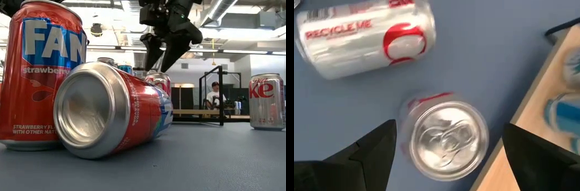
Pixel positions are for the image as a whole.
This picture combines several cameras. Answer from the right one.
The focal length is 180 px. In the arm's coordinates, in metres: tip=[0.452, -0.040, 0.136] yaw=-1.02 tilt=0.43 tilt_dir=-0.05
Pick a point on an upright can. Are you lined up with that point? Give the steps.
Upright can: at (446, 138)
Going straight down, the gripper lands at: (440, 125)
Offset right in the picture ≈ 0.005 m
Offset up in the picture ≈ -0.010 m
Picture right, in the arm's axes = (cos(yaw), sin(yaw)) = (cos(-1.02), sin(-1.02)) = (0.523, -0.852)
Picture up, in the arm's axes = (-sin(yaw), cos(yaw)) = (0.852, 0.523)
Move = offset right * picture right + offset up * picture up = 0.005 * (0.523, -0.852) + (-0.010) * (0.852, 0.523) = (-0.006, -0.009) m
Target = tip + move = (0.452, -0.040) + (-0.006, -0.009) = (0.446, -0.049) m
Length of the move = sqrt((-0.006)^2 + (-0.009)^2) = 0.011 m
Lined up (within 0.02 m)? 0.011 < 0.02, so yes
